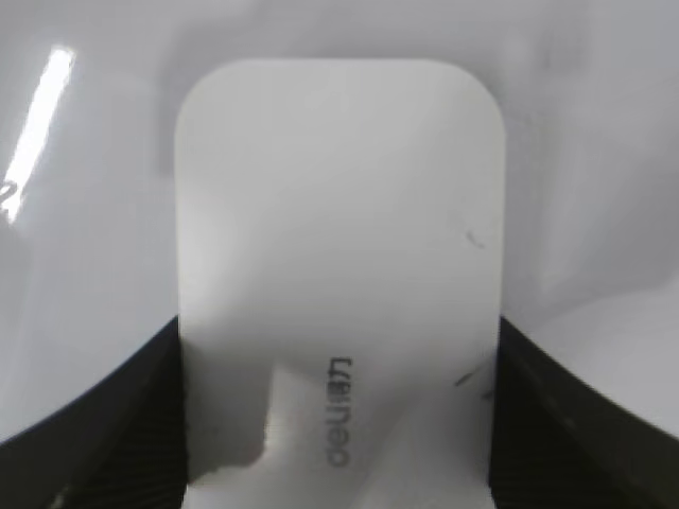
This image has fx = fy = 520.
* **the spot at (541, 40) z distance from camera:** 12 cm
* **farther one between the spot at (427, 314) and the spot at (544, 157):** the spot at (544, 157)
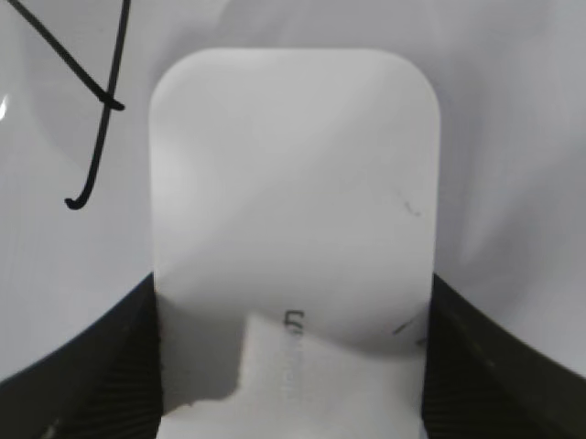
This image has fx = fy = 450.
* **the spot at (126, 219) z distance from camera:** 14 cm
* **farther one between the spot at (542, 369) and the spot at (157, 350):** the spot at (157, 350)
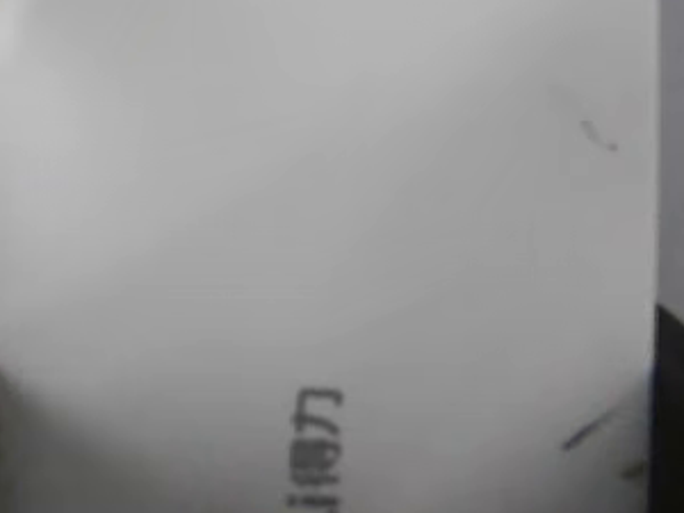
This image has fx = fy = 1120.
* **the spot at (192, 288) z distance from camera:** 10 cm
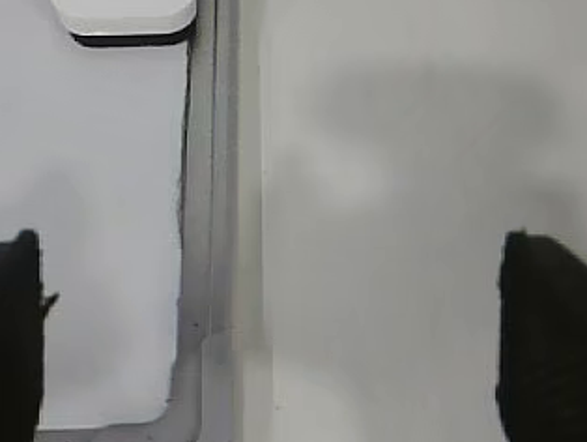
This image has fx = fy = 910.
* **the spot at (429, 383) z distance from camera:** 32 cm
